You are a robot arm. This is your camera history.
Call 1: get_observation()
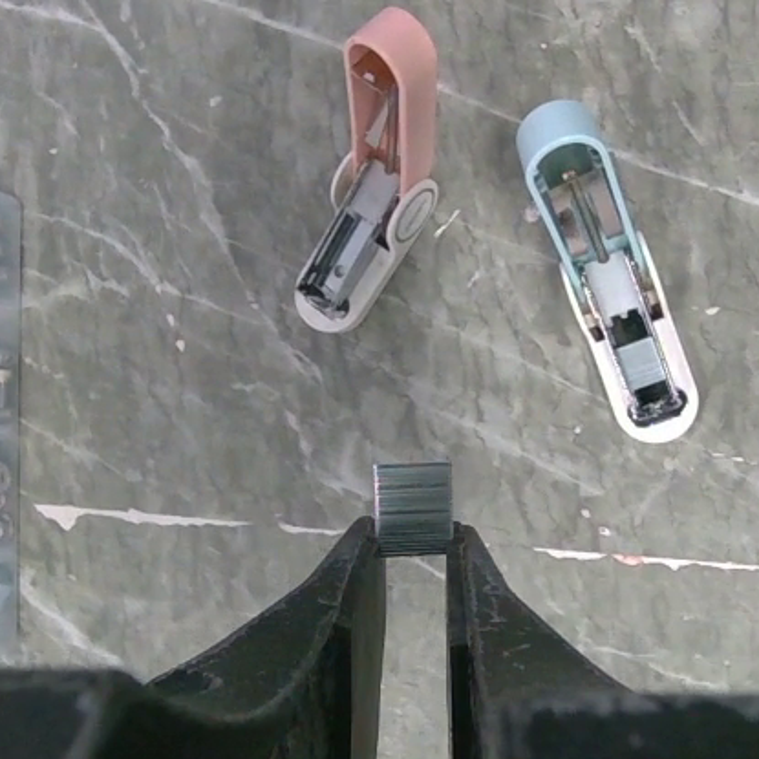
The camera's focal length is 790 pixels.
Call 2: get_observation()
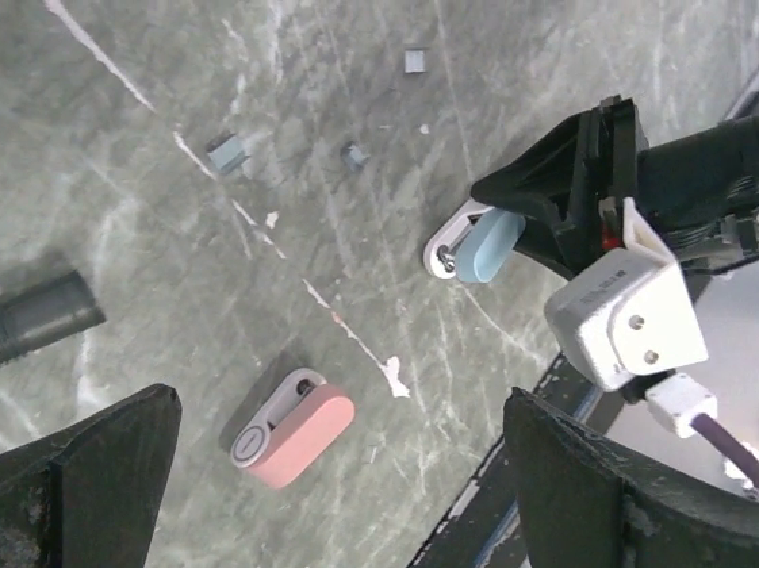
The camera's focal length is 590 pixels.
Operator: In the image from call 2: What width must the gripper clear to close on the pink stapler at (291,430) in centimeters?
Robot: Around 4.2 centimetres.
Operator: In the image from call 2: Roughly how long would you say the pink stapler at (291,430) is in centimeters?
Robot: Around 6.1 centimetres.
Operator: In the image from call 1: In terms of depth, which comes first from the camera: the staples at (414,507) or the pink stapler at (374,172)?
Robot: The staples.
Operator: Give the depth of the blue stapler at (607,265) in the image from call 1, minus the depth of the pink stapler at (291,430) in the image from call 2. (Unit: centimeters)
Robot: -5.4 centimetres.
